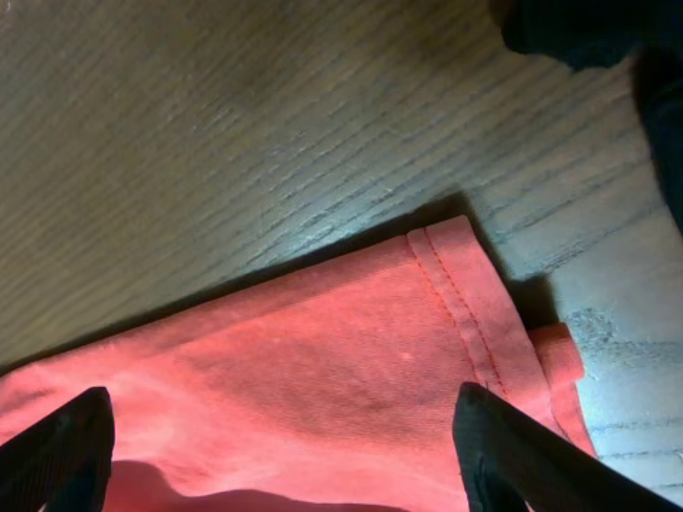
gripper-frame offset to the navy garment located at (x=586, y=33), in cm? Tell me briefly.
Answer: You'd move 6.3 cm right, 7.3 cm up and 3.3 cm forward.
